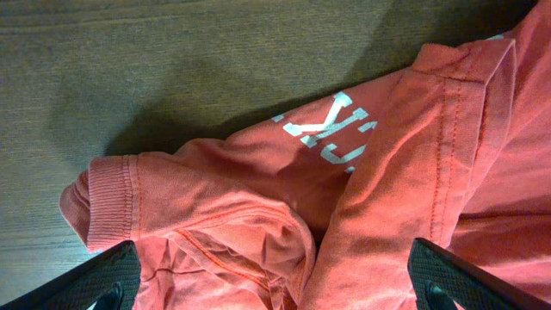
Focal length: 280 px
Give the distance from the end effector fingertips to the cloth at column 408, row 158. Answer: It measures 3.7 in.
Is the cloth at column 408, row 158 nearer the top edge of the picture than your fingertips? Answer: Yes.
